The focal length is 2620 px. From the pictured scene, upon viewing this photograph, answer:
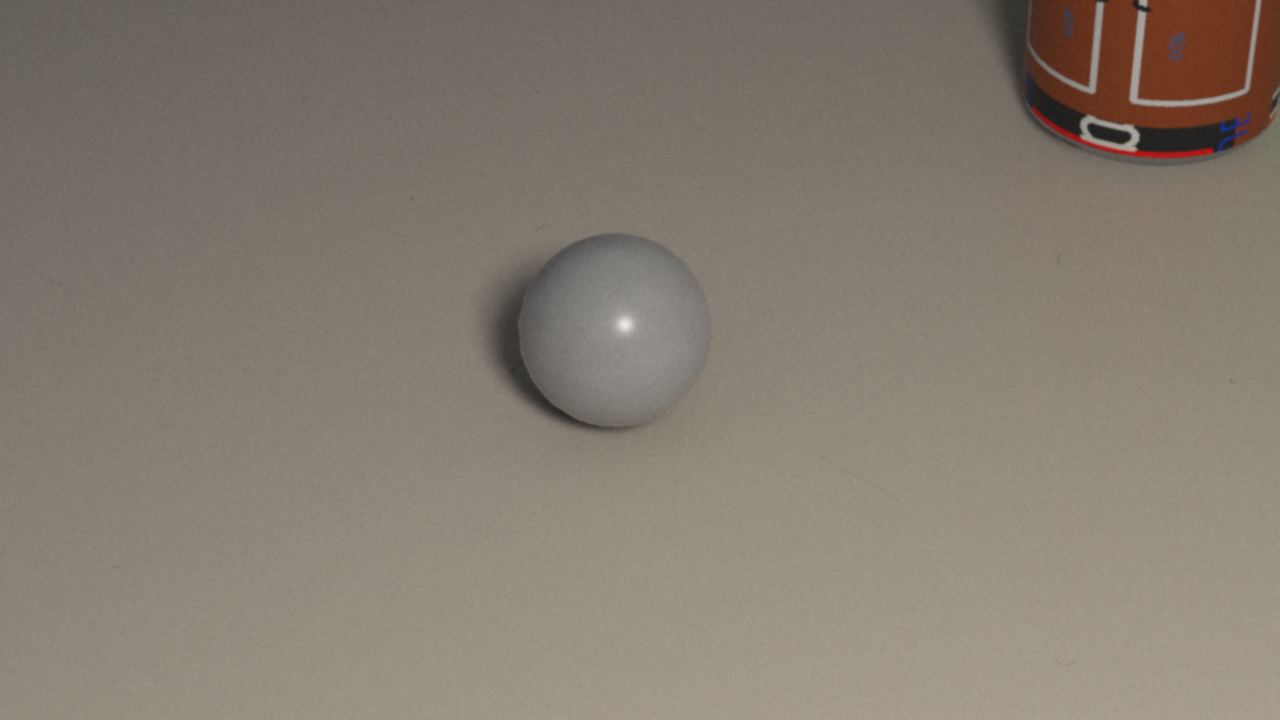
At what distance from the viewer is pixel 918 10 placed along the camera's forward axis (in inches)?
28.95

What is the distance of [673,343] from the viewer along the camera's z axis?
56.2 centimetres

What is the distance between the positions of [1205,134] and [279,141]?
0.239 meters

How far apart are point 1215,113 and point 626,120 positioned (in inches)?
5.98

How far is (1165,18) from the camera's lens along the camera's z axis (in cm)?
63.8

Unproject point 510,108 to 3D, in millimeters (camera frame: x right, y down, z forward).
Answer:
(-35, -67, 698)

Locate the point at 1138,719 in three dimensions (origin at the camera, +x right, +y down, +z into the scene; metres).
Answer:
(0.097, 0.070, 0.508)

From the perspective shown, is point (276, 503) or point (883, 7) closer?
point (276, 503)

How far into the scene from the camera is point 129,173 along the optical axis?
26.63 inches

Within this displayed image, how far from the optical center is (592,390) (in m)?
0.563

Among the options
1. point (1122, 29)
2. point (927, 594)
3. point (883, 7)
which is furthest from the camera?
point (883, 7)

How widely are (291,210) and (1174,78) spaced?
0.223 metres

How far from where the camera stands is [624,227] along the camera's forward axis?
2.135ft

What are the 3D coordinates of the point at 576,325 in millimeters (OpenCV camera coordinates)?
(-14, -7, 559)

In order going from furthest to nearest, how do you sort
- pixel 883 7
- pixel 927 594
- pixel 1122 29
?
pixel 883 7 → pixel 1122 29 → pixel 927 594

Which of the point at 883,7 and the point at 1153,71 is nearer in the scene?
the point at 1153,71

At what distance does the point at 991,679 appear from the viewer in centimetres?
51.8

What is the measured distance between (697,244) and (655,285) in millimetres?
83

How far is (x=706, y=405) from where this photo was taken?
23.29 inches

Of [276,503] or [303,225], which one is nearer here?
[276,503]

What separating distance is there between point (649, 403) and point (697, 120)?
144mm

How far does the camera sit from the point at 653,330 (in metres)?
0.559
